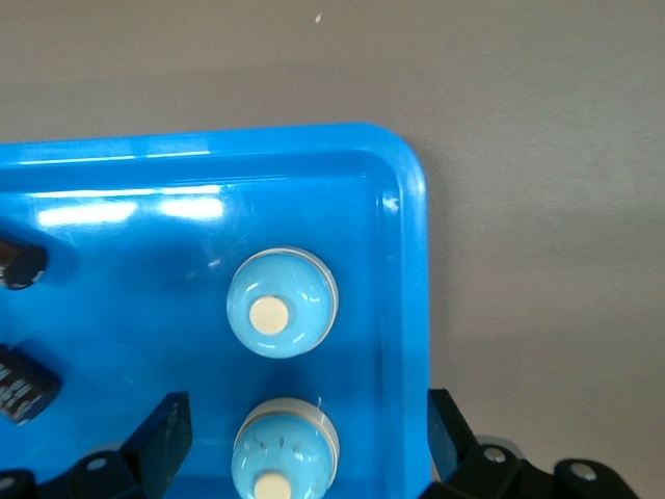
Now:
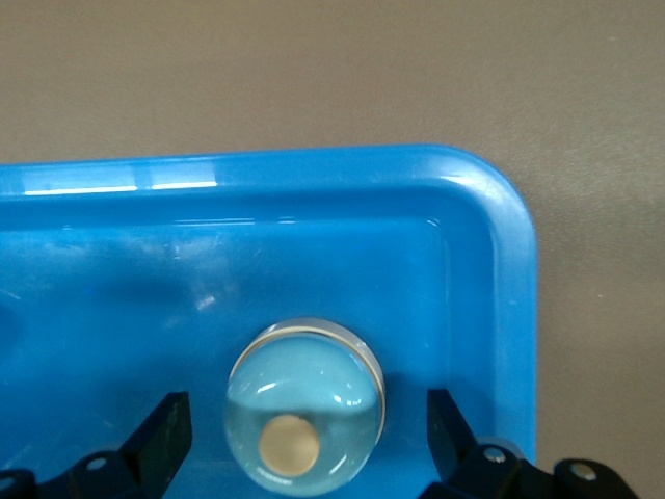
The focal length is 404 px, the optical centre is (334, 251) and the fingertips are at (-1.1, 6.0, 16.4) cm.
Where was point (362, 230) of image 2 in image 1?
[320, 184]
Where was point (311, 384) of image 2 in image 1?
[287, 282]
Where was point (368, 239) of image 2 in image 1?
[324, 191]
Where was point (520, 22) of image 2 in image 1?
[425, 40]
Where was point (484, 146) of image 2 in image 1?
[402, 125]
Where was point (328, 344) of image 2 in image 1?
[299, 259]
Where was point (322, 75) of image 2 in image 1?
[292, 77]
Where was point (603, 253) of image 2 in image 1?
[483, 197]
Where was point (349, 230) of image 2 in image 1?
[311, 184]
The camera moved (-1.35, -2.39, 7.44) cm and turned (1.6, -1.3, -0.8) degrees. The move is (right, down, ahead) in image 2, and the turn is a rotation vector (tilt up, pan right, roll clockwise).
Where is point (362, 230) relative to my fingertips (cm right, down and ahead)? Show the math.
In image 1: (320, 184)
Lens distortion: small
Corrected for the turn = (320, 184) rotated by (-1.6, 1.3, 0.8) degrees = (330, 195)
Disparity in y = 195 - 230 = -35 px
Pixels from centre = 195 - 251 = -56 px
Depth = (focal length * move down - pixels from centre * move ahead) / disparity = (404 * (-2.39) - (-56) * 7.44) / (-35) = (-965.56 - (-416.64)) / (-35) = -548.92 / (-35) = 15.7 cm
Right of the camera = (x - centre x) * depth / focal length = (362 - 334) * 15.7 / 404 = 1.1 cm
Down from the camera = (y - centre y) * depth / focal length = (230 - 251) * 15.7 / 404 = -0.8 cm
Offset = (right, down, depth) - fingertips = (1.1, -0.8, 15.7) - (-1.1, 6.0, 16.4) = (2.2, -6.8, -0.7) cm
If I closed now, would that point be between the fingertips? no
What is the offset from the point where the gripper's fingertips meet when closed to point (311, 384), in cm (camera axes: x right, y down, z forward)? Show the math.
In image 1: (287, 282)
Lens distortion: small
Corrected for the turn = (287, 282) rotated by (-1.6, 1.3, 0.8) degrees = (296, 293)
Disparity in y = 293 - 384 = -91 px
Pixels from centre = 293 - 251 = 42 px
Depth = (focal length * move down - pixels from centre * move ahead) / disparity = (404 * (-2.39) - 42 * 7.44) / (-91) = (-965.56 - 312.48) / (-91) = -1278.04 / (-91) = 14.0 cm
Right of the camera = (x - centre x) * depth / focal length = (311 - 334) * 14.0 / 404 = -0.8 cm
Down from the camera = (y - centre y) * depth / focal length = (384 - 251) * 14.0 / 404 = 4.6 cm
Offset = (right, down, depth) - fingertips = (-0.8, 4.6, 14.0) - (-1.1, 6.0, 16.4) = (0.3, -1.4, -2.4) cm
If I closed now, would that point be between the fingertips? maybe
